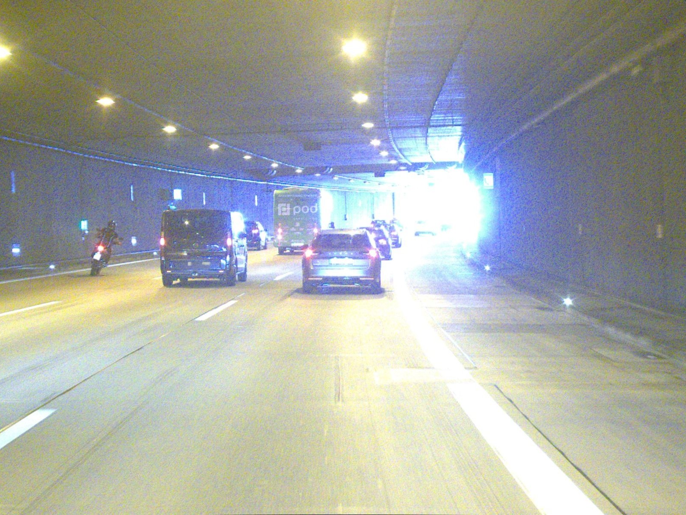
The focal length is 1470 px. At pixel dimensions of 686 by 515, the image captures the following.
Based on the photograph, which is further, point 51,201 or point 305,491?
point 51,201

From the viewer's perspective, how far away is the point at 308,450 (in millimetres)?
10094

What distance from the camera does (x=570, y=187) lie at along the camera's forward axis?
115 feet

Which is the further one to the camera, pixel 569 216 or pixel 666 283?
pixel 569 216

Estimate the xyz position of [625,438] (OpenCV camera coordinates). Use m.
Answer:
(2.08, 1.32, 10.85)

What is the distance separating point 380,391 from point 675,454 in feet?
13.6

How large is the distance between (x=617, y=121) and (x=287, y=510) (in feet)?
67.9

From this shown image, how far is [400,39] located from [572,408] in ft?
52.3

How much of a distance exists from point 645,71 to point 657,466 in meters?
13.4

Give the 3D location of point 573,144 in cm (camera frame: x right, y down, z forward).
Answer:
(538, -262, 3423)

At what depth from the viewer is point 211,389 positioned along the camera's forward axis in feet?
45.4

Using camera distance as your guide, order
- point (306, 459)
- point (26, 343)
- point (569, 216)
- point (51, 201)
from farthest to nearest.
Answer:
point (51, 201) → point (569, 216) → point (26, 343) → point (306, 459)

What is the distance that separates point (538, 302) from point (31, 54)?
1114cm

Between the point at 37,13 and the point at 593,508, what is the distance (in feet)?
57.9

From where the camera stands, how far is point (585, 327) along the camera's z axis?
22606 mm

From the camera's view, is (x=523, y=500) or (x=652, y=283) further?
(x=652, y=283)

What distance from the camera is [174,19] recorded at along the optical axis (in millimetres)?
24920

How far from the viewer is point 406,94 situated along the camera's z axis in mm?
41818

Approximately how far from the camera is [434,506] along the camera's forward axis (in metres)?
8.03

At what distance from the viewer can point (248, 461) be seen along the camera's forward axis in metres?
9.59

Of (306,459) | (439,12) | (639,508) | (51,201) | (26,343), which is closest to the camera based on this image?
(639,508)

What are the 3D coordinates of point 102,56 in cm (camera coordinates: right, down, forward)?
(-489, -405, 2976)

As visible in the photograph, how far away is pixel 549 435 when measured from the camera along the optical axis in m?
10.8
